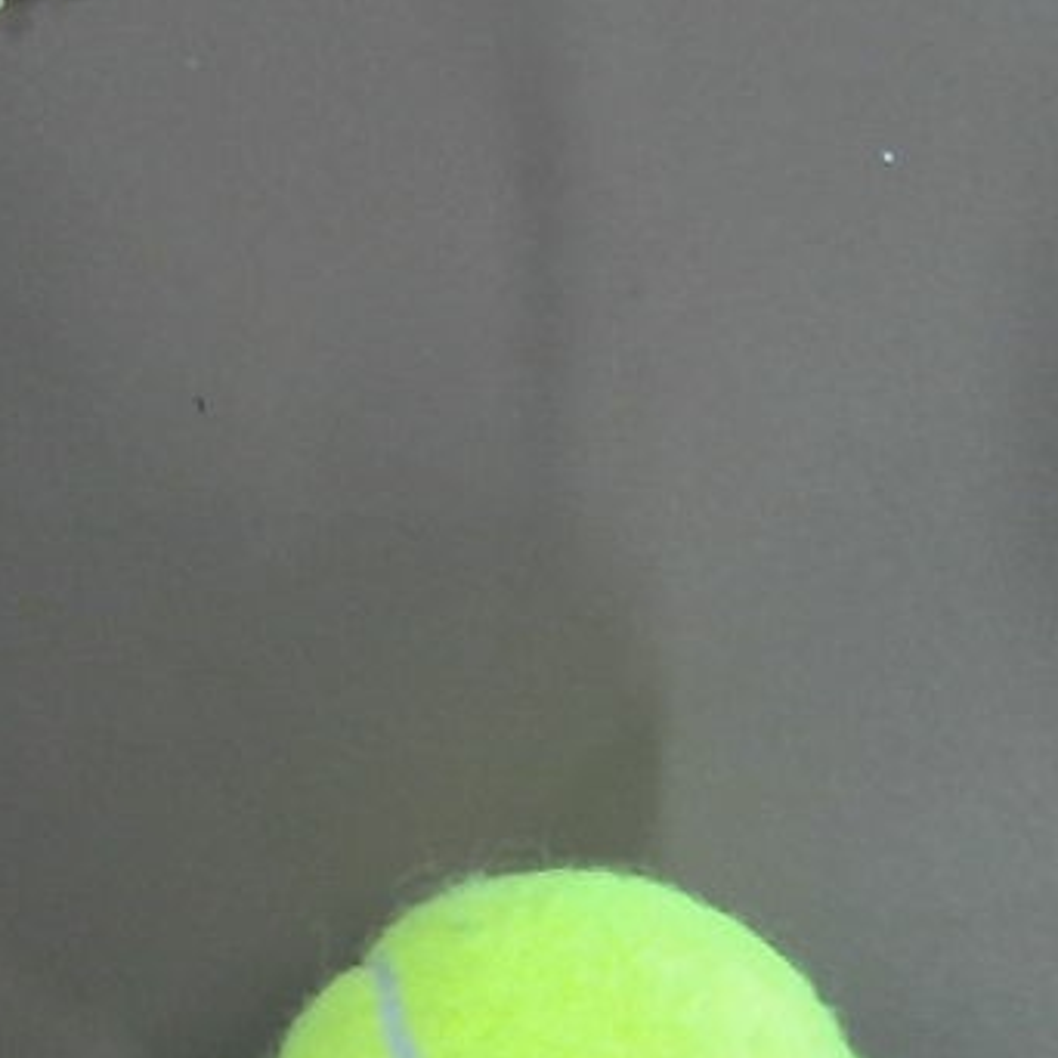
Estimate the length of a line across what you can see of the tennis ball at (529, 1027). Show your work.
True size ≈ 5.9 cm
Edges: (292, 1027), (836, 1027)
Size in pixels = 836 − 292 = 544 px
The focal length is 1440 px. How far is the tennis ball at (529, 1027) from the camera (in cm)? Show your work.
Depth = focal length × true size ÷ size in pixels = 1440 × 5.9 ÷ 544 = 15.6 cm
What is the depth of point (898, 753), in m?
0.183
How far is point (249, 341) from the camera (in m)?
0.179
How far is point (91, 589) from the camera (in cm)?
18.1
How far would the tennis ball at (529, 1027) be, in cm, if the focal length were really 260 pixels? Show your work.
Depth = focal length × true size ÷ size in pixels = 260 × 5.9 ÷ 544 = 2.8 cm
